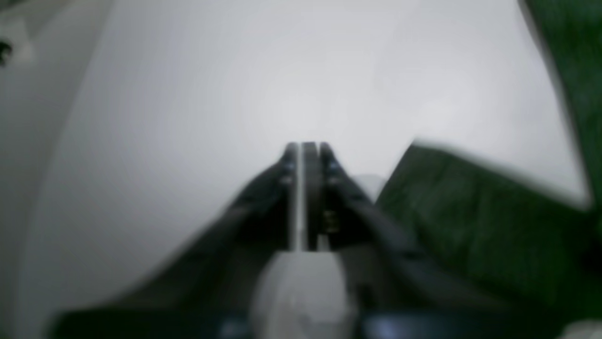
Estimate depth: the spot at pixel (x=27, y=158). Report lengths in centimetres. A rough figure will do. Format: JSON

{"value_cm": 25}

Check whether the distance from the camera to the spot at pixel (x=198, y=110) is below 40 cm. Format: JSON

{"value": true}

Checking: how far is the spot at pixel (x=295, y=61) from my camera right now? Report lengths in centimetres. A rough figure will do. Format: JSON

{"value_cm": 17}

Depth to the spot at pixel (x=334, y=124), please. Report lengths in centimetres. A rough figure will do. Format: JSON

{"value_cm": 16}

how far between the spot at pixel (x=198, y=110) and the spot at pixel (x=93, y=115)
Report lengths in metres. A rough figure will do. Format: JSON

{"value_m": 0.11}

